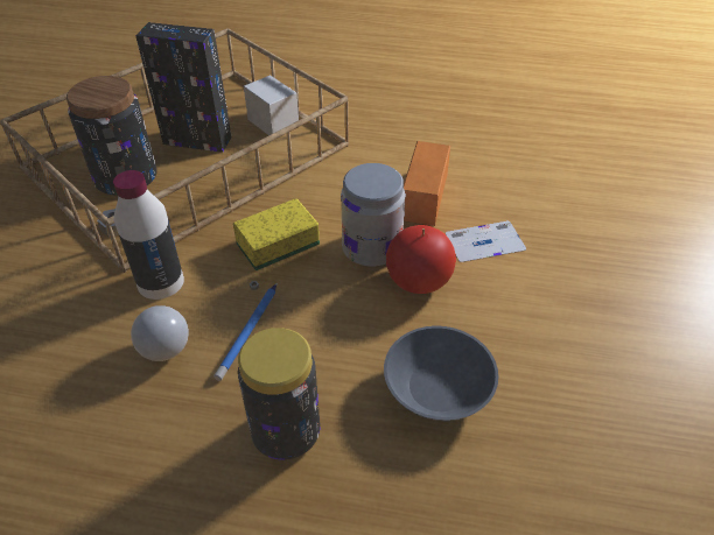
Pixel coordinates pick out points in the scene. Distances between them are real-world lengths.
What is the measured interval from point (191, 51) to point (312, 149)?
209mm

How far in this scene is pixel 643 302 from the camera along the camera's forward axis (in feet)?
2.490

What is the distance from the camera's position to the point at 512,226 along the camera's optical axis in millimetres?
846

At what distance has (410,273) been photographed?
28.49 inches

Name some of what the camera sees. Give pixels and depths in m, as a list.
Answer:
- box [271,104]: 0.939 m
- ball [159,333]: 0.666 m
- bottle [146,238]: 0.698 m
- jar [110,129]: 0.814 m

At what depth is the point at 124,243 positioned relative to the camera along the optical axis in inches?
27.89

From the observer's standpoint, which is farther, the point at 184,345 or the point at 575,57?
the point at 575,57

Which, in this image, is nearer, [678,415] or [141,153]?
[678,415]

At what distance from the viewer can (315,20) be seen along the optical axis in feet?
4.053

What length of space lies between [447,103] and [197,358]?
22.55 inches

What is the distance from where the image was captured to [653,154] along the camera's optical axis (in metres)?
0.951

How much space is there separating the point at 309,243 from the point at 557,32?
0.687 meters

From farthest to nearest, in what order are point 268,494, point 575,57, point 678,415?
point 575,57 > point 678,415 > point 268,494

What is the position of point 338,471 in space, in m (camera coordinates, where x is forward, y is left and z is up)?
(0.617, 0.017, -0.186)

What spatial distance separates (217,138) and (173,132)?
0.066m

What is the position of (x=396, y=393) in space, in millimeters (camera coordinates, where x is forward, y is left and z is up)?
(646, -37, -120)

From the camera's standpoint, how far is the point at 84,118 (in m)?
0.806

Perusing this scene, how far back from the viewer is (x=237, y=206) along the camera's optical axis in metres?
0.867
